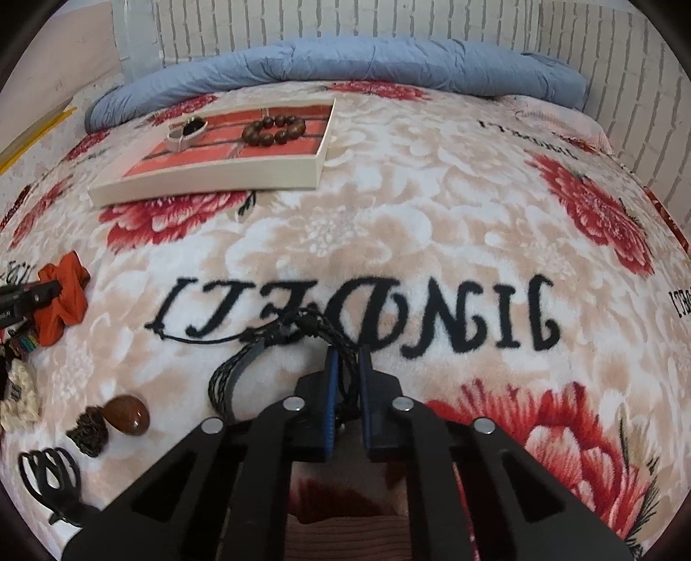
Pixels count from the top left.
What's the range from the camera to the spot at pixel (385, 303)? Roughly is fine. Somewhere near 152 millimetres.
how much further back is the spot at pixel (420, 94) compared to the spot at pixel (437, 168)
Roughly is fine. Roughly 269 millimetres.
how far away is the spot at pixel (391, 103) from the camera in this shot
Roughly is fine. Around 418 millimetres.
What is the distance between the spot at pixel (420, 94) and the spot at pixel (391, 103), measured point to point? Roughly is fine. I'd say 199 millimetres.
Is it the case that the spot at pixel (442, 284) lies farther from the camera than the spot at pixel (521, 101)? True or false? false
